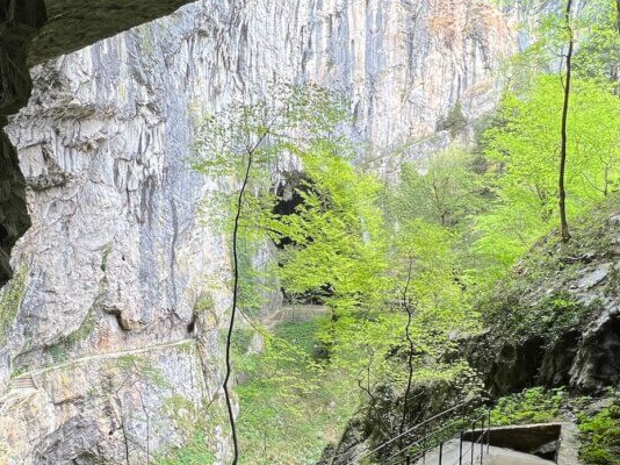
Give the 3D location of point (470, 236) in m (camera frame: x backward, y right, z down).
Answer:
(-21.73, 5.41, 0.25)

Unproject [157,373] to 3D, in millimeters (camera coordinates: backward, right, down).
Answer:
(-20792, -5545, 5095)

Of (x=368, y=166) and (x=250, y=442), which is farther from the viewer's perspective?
(x=368, y=166)

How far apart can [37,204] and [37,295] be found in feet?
9.28

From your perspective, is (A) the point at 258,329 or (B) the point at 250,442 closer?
(A) the point at 258,329

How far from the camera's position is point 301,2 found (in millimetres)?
34868

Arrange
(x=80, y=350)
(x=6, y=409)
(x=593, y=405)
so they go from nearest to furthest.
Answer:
(x=593, y=405)
(x=6, y=409)
(x=80, y=350)

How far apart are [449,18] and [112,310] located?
127ft

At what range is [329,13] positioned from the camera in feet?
133

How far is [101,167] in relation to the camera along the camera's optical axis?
20.3 metres

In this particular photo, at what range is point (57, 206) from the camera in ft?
61.5

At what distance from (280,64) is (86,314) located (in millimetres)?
18081

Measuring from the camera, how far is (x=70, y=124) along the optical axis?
18.8 meters

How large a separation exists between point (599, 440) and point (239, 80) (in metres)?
23.9

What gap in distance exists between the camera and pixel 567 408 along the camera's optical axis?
9533 mm

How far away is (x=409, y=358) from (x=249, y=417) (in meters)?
9.30

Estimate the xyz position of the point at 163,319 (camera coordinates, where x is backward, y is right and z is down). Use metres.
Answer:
(-23.01, -5.85, 3.43)

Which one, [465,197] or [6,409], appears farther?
[465,197]

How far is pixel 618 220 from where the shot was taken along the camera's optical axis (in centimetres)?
1360

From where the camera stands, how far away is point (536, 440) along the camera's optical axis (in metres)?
9.06

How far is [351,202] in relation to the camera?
483 inches

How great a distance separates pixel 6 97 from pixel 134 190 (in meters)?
17.2

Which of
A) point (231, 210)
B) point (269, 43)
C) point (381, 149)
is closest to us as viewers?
point (231, 210)
